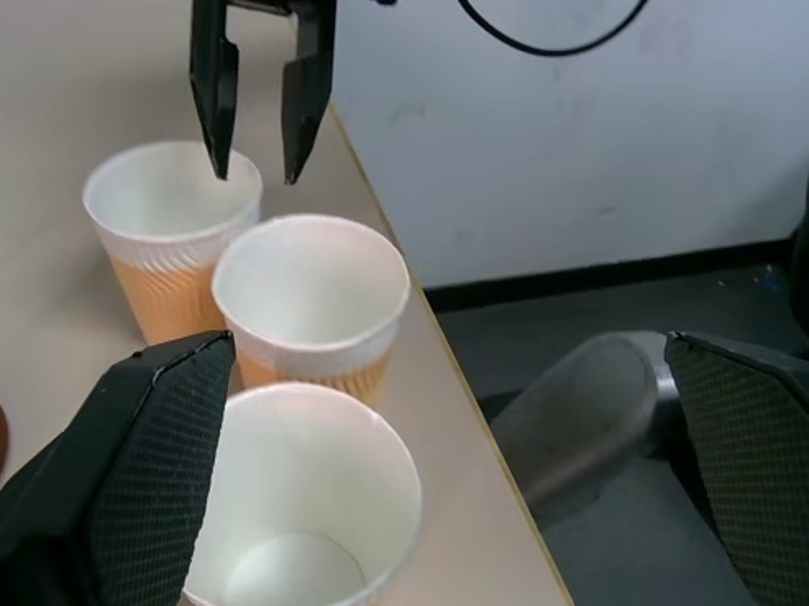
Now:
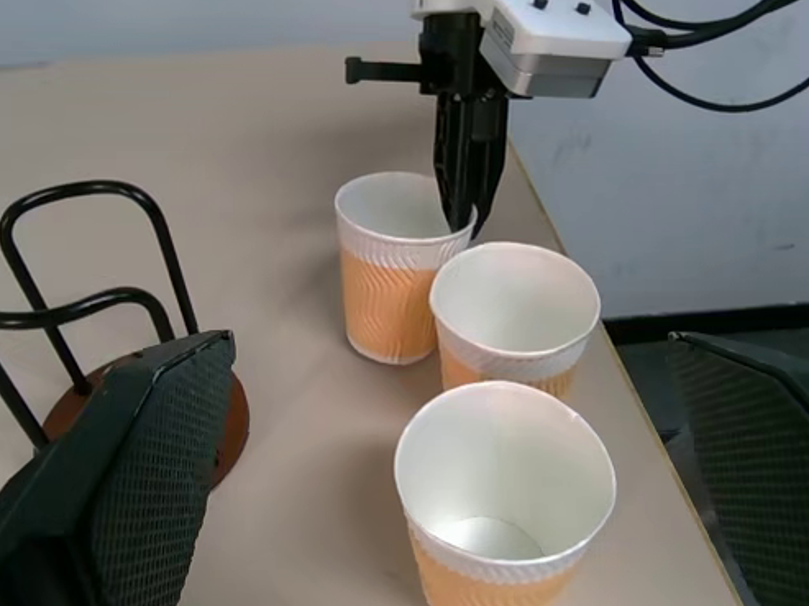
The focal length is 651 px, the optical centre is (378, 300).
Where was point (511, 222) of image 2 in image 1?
[326, 192]
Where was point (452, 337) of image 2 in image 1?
[241, 333]
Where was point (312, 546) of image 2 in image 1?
hidden
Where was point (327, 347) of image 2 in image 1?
[111, 346]
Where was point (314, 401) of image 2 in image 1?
hidden
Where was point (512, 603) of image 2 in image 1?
out of view
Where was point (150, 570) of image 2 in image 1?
on the gripper
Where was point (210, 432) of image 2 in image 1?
on the gripper
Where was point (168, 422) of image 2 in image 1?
on the gripper
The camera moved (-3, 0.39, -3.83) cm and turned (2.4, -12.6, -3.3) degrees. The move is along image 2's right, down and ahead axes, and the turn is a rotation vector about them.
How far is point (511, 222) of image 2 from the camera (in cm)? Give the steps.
In image 1: (326, 192)
Lens distortion: small
Without the rotation = (326, 192) rotated by (-2.4, 12.6, 3.3) degrees = (475, 221)
Shift in x = 475 - 511 = -36 px
Pixels from centre = 475 - 378 = 97 px
Depth = (focal length * move right - pixels from centre * move ahead) / shift = (651 * (-3) - 97 * (-3.83)) / (-36) = (-1953 - (-371.51)) / (-36) = -1581.49 / (-36) = 43.9 cm
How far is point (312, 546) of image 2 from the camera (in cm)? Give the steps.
In image 1: hidden, so can't triangulate
Depth by eye ~ 27.8 cm
